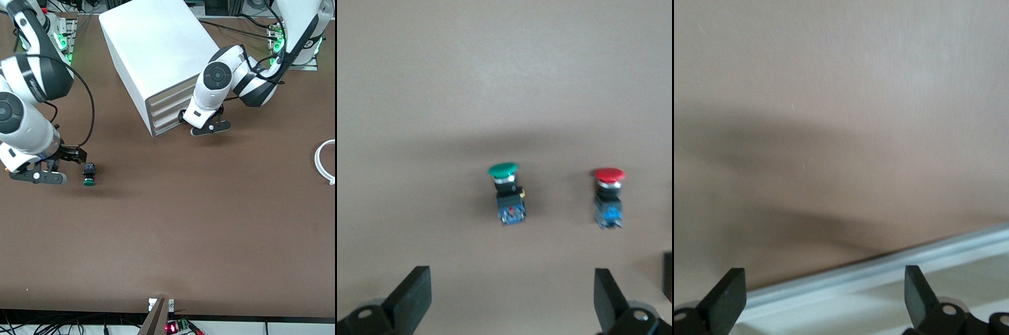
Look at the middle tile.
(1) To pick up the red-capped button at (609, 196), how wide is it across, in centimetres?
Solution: Somewhere near 3.4 cm.
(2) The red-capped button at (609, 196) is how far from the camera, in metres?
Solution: Estimated at 0.374 m.
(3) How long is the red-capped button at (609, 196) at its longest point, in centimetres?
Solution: Looks like 8.3 cm.
